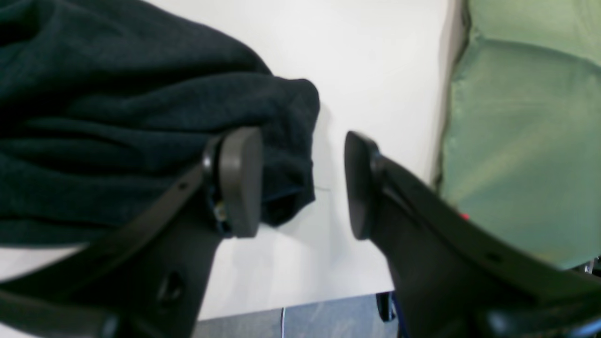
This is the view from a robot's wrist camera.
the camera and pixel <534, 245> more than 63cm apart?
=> no
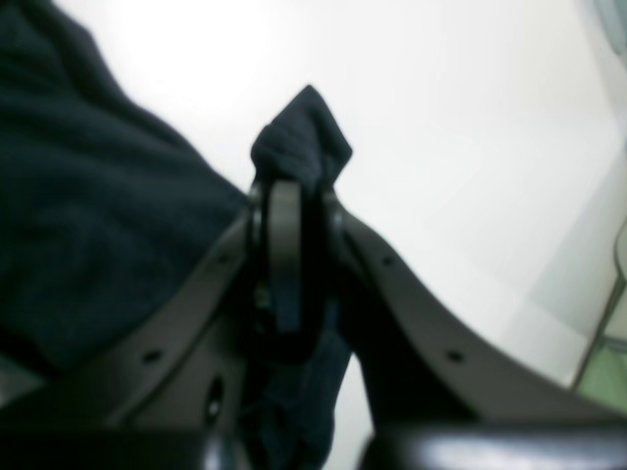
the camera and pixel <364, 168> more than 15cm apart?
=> yes
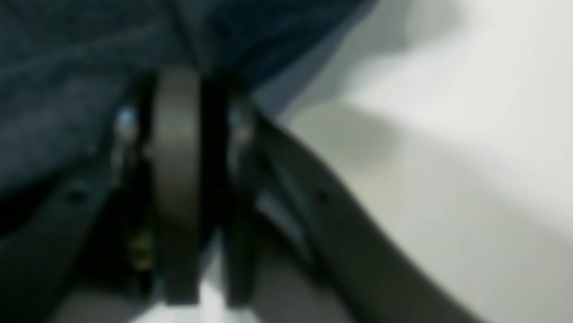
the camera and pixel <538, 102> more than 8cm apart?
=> yes
